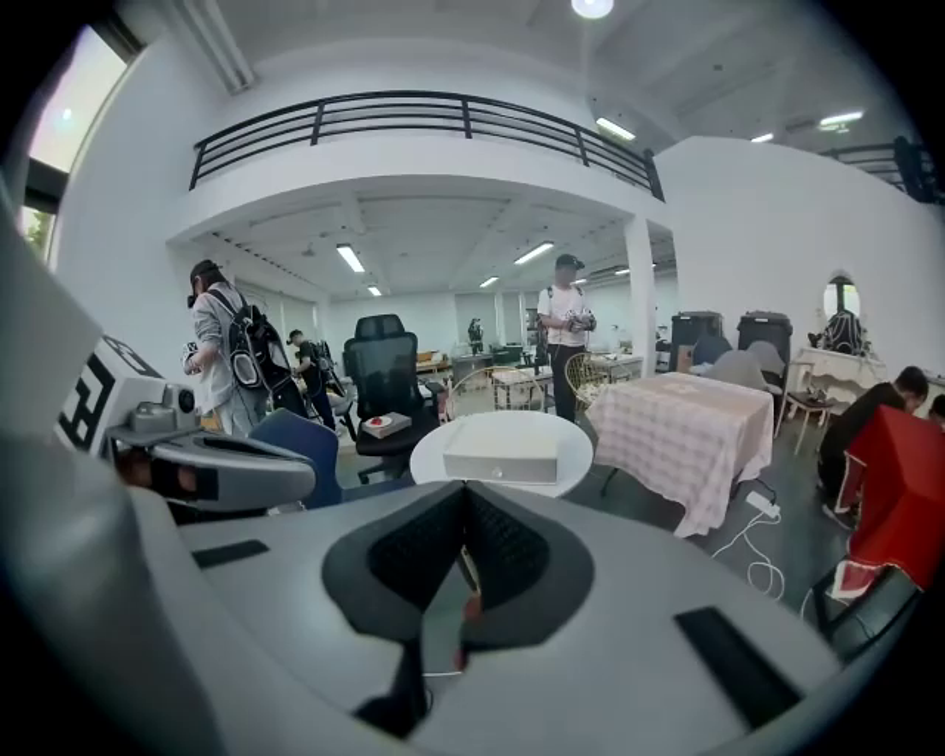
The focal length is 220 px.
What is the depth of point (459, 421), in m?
0.795
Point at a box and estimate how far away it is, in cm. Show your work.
Location: (490, 452)
Edge pixels: (446, 445), (557, 449)
Apparent size = sqrt((557 - 446)**2 + (449 - 445)**2) = 111 px
Actual size ~ 23.4 cm
Depth = focal length * actual size / apparent size = 220 * 23.4 / 111 = 46.4 cm
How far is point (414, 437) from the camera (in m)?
1.173
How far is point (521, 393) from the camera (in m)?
2.155
